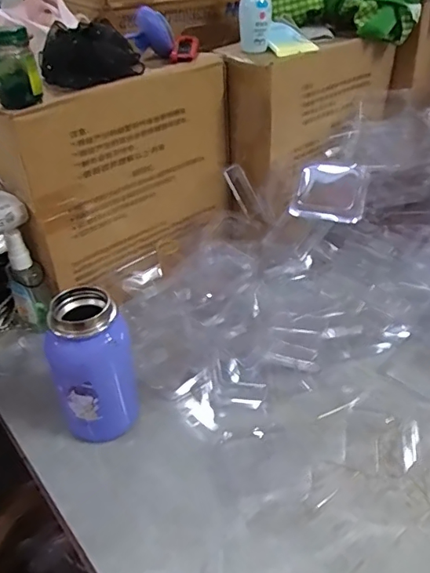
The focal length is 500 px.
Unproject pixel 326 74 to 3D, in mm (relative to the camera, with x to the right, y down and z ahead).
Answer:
(151, -287, 668)

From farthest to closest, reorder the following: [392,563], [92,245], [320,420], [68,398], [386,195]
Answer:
[386,195], [92,245], [320,420], [68,398], [392,563]

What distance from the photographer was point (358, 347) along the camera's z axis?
22.22 inches

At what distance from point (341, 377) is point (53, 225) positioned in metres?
0.35

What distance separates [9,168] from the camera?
0.52 m

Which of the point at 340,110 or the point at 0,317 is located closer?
the point at 0,317

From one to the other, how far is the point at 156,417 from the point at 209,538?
132 mm

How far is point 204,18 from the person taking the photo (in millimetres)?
800

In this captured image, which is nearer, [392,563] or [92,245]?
[392,563]

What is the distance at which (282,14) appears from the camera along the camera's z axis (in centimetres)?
70.2

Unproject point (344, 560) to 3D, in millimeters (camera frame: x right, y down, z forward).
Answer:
(99, 210, 390)

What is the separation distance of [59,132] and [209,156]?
21.3cm

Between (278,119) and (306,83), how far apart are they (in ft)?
0.23

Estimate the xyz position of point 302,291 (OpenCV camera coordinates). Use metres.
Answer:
(0.117, 0.006, 0.671)

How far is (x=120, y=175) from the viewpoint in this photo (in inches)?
22.69

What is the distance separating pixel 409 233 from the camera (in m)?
0.72

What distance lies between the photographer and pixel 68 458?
47.8 cm

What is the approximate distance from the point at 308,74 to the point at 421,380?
0.40m

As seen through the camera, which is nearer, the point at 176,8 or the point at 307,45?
the point at 307,45

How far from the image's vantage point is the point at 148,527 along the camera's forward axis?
420 millimetres

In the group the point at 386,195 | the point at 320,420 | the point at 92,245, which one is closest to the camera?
the point at 320,420

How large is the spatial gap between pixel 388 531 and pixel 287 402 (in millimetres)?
149

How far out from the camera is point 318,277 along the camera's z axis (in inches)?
27.08
